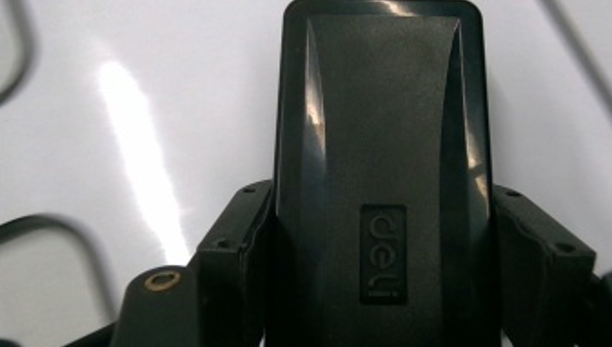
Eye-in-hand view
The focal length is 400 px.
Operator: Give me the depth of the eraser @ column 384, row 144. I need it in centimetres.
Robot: 8.1cm
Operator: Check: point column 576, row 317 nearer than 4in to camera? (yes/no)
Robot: Yes
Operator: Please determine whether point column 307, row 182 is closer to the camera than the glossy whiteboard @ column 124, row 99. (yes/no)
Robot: Yes
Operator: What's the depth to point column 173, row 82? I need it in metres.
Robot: 0.129m
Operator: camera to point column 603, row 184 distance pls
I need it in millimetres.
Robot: 111mm
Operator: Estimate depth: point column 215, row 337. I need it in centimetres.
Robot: 6.7cm
